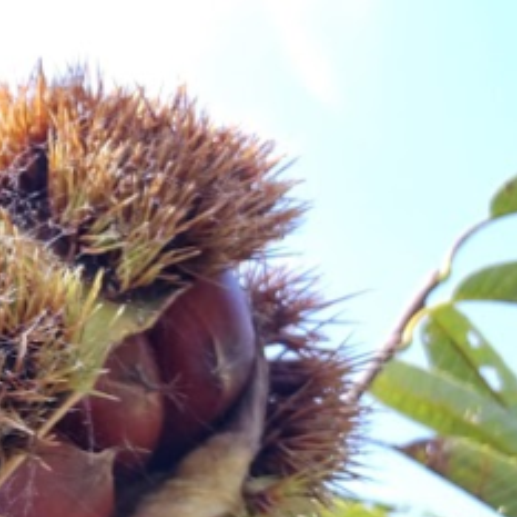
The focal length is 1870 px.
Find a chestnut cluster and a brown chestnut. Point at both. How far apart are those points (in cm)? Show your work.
Chestnut cluster: pixel (116, 438), depth ≈ 24.8 cm
Brown chestnut: pixel (203, 358), depth ≈ 25.6 cm
Offset in the image plane ≈ 1.6 cm
Depth offset = 25.6 - 24.8 = 0.8 cm
Straight-line distance = √(offset in the image plane² + depth offset²) = √(1.6² + 0.8²) = 1.8 cm
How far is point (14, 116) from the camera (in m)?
0.258
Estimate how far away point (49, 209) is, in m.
0.253
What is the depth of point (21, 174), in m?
0.255
